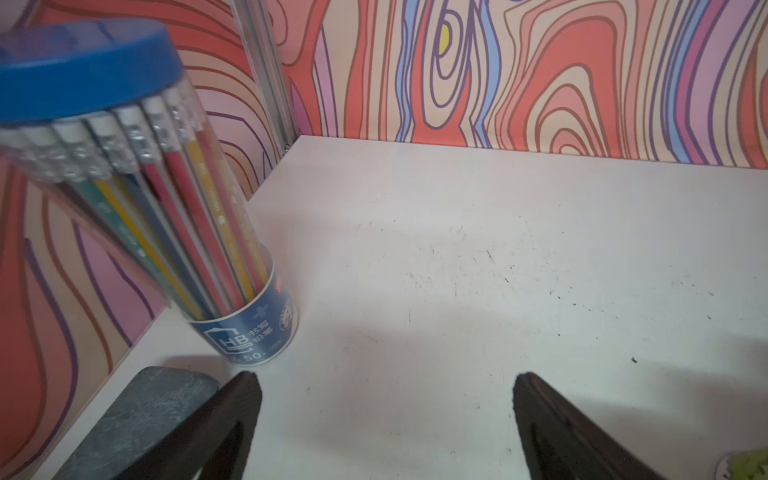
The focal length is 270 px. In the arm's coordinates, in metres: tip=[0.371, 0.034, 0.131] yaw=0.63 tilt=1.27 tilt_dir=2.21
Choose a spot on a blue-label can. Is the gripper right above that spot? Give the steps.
Blue-label can: at (252, 334)
Going straight down, the gripper lands at: (390, 455)
Offset right in the picture ≈ -0.096 m
Offset up in the picture ≈ 0.057 m
Picture right, in the arm's axes = (cos(yaw), sin(yaw)) = (cos(0.63), sin(0.63)) = (0.808, 0.589)
Picture up, in the arm's axes = (-sin(yaw), cos(yaw)) = (-0.589, 0.808)
Move = offset right · picture right + offset up · picture up = -0.096 · (0.808, 0.589) + 0.057 · (-0.589, 0.808) = (-0.111, -0.010) m
Target = tip + move = (0.371, 0.034) + (-0.111, -0.010) = (0.260, 0.024) m
Distance to move = √((-0.111)² + (-0.010)²) = 0.111 m
Lined up (within 0.02 m)? 0.111 ≥ 0.02, so no
